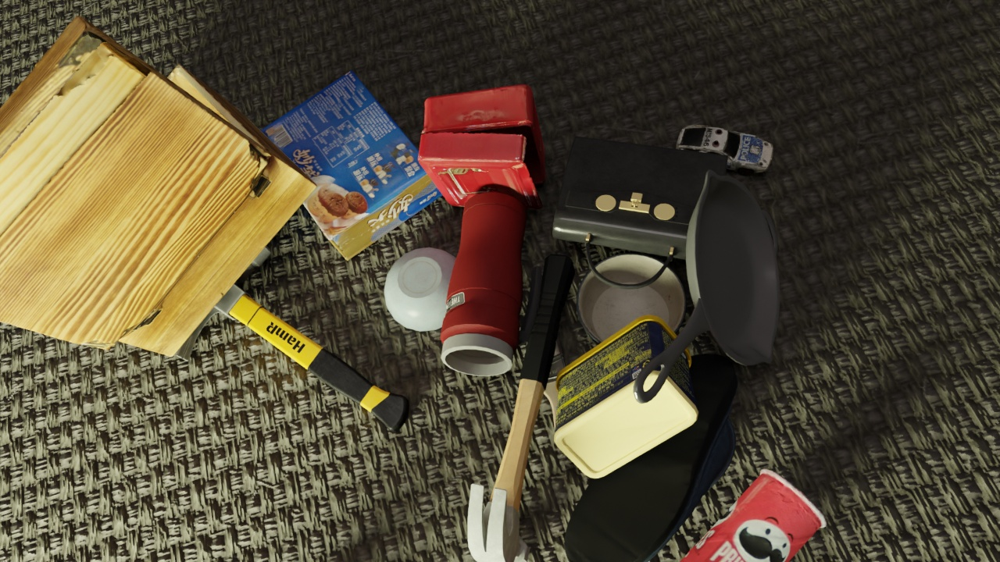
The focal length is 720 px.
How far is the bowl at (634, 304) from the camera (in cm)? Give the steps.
Opposite edges: (577, 298), (685, 298)
True span across the view ≈ 11.9 cm
Span in pixels = 685 − 577 = 108 px
Distance from the camera = focal length × true span / span in pixels = 720 × 11.9 / 108 = 79.3 cm
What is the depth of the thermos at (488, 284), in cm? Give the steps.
Opposite edges: (491, 190), (476, 376)
True span across the view ≈ 21.1 cm
Span in pixels = √((491 − 476)² + (376 − 190)²) = 187 px
Distance from the camera = focal length × true span / span in pixels = 720 × 21.1 / 187 = 81.2 cm
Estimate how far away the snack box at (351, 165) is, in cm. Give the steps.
Opposite edges: (309, 98), (395, 228)
True span across the view ≈ 20.1 cm
Span in pixels = √((395 − 309)² + (228 − 98)²) = 156 px
Distance from the camera = focal length × true span / span in pixels = 720 × 20.1 / 156 = 92.8 cm
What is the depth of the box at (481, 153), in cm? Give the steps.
Opposite edges: (419, 147), (544, 148)
True span across the view ≈ 14.5 cm
Span in pixels = √((544 − 419)² + (148 − 147)²) = 125 px
Distance from the camera = focal length × true span / span in pixels = 720 × 14.5 / 125 = 83.5 cm
